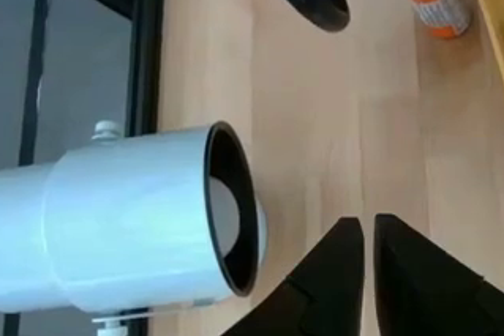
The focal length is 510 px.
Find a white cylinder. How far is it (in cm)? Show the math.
Position in the image: (114, 246)
Opposite edges: (95, 143), (119, 310)
Span in the image = √((119 - 95)² + (310 - 143)²) = 169 px
Physical span ≈ 9.7 cm
Depth = focal length × physical span / span in the image = 510 × 9.7 / 169 = 29.3 cm
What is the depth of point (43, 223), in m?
0.275
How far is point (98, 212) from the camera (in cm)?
27.2
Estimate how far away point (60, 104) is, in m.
1.699
